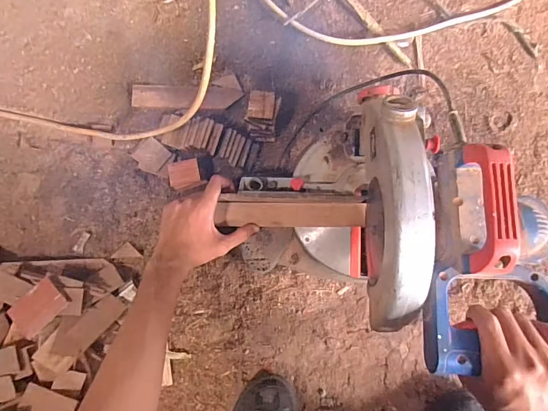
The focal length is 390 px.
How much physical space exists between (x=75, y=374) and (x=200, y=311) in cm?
18.1

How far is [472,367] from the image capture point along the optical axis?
14.36 inches

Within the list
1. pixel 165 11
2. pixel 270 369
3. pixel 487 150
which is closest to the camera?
pixel 487 150

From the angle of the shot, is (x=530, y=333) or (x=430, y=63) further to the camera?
(x=430, y=63)

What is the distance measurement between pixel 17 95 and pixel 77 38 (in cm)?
12.5

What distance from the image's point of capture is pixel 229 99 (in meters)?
0.631

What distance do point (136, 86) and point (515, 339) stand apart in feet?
1.980

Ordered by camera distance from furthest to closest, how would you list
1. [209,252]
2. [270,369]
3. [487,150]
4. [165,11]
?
[165,11] → [270,369] → [209,252] → [487,150]

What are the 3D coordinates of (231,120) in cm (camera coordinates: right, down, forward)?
(-6.8, -13.7, 63.5)

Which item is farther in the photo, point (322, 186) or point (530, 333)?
point (322, 186)

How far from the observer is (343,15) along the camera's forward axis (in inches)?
25.59

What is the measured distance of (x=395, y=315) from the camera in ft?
1.293

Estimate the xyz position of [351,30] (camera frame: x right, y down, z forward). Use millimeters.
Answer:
(130, -289, 648)

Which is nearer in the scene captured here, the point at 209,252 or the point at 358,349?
the point at 209,252

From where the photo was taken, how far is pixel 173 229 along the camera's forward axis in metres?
0.525

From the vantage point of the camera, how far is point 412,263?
14.35 inches

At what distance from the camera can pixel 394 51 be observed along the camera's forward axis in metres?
0.629

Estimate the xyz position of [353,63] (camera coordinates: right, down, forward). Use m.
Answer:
(0.132, -0.233, 0.642)

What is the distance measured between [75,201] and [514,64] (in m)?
0.745

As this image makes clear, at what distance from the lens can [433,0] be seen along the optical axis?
653 millimetres

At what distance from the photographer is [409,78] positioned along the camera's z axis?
642 mm

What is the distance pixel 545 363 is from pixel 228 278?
0.410 meters

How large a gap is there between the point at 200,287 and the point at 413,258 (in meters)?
0.346
